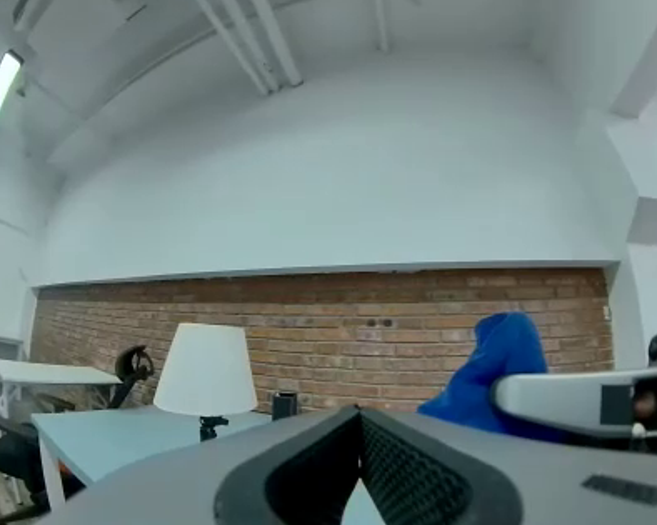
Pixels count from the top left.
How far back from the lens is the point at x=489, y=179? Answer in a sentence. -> Along the camera's viewing axis, the point at x=489, y=179 is 1.009 m out.
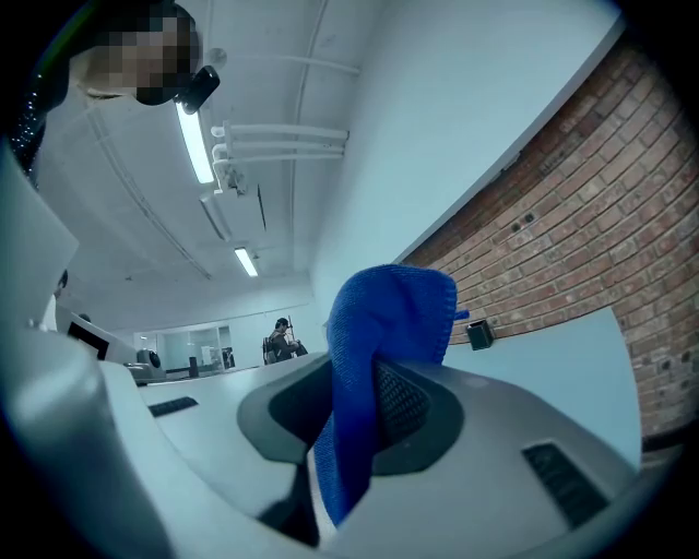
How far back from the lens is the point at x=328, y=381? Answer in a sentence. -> Along the camera's viewing axis, the point at x=328, y=381 is 0.087 m out.
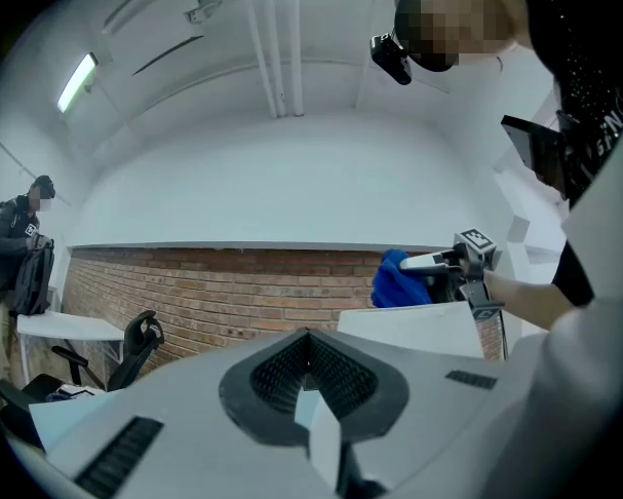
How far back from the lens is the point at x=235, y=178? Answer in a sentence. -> Along the camera's viewing axis, the point at x=235, y=178 is 0.938 m out.
